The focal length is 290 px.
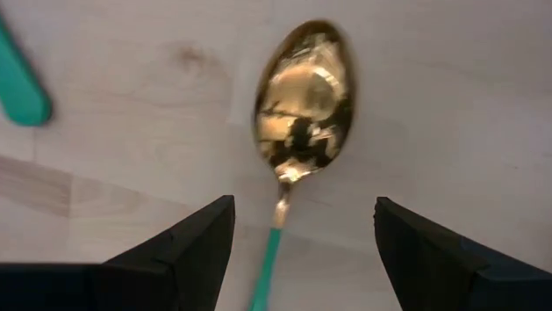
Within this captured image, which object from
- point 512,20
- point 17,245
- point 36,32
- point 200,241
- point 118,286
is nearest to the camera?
point 118,286

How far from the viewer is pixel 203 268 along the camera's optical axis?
0.07 metres

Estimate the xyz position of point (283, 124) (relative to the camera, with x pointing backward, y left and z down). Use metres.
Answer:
(-0.116, -0.003, -0.013)

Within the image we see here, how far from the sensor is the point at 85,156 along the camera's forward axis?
0.15 meters

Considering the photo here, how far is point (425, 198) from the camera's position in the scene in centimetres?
13.3

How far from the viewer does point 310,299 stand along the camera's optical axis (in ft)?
0.50

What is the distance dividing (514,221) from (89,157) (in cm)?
21.3

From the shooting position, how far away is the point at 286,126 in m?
0.12

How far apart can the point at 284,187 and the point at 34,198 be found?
0.14m

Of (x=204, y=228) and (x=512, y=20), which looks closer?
(x=204, y=228)

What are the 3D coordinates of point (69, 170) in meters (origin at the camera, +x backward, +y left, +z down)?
(-0.152, 0.111, 0.008)

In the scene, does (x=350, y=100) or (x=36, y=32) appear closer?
(x=350, y=100)

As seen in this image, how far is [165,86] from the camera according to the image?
0.14m

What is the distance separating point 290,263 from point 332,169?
5.6cm

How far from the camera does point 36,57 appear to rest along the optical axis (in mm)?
139

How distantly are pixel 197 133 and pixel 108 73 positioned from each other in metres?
0.05

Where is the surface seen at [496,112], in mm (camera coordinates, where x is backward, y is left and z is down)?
(-121, -95, -18)

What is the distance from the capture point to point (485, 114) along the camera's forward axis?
12.1cm

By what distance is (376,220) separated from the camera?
0.10m

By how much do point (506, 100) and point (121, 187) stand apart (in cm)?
18.8

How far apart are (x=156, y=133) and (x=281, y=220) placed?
7.5cm

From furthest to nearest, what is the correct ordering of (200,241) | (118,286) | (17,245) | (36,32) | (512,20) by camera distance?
(17,245), (36,32), (512,20), (200,241), (118,286)
